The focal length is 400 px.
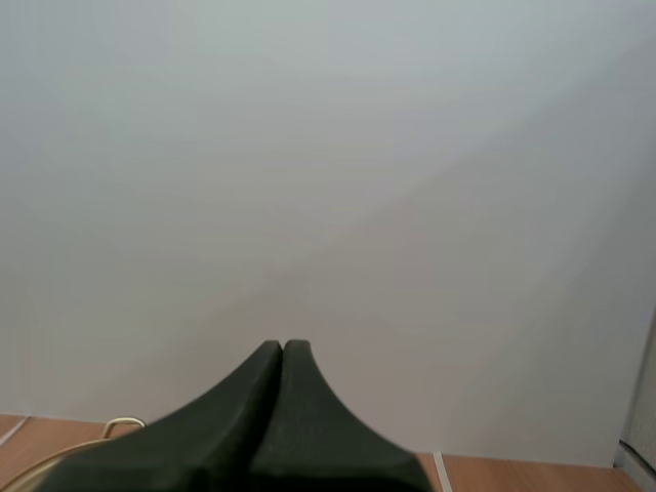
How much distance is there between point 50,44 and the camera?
1.497ft

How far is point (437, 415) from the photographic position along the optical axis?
1.889ft

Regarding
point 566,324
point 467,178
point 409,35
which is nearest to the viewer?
point 409,35

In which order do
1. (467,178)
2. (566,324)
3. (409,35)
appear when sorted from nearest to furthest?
(409,35) → (467,178) → (566,324)

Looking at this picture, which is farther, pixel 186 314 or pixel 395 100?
pixel 186 314

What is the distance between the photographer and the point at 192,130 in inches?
18.81

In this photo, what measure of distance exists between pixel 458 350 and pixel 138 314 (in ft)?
1.463

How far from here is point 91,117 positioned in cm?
47.6

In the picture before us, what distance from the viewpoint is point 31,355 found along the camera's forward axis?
22.53 inches

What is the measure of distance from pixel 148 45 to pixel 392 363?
0.504 meters

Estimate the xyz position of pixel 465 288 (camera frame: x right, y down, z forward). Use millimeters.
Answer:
(180, 51, 527)

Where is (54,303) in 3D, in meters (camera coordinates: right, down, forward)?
(-0.384, 0.075, 0.548)

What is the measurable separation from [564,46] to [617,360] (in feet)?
1.388

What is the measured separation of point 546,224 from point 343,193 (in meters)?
0.263

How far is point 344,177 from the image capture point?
0.491 metres

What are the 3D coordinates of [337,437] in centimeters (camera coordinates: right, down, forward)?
(0.1, 2.9, 6.2)

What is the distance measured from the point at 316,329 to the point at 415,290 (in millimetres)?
145

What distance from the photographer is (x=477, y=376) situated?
0.558 meters

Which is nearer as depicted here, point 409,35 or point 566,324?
point 409,35

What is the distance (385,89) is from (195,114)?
0.228 metres

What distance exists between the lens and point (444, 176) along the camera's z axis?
49.1 centimetres

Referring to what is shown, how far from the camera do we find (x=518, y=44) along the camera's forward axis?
451mm
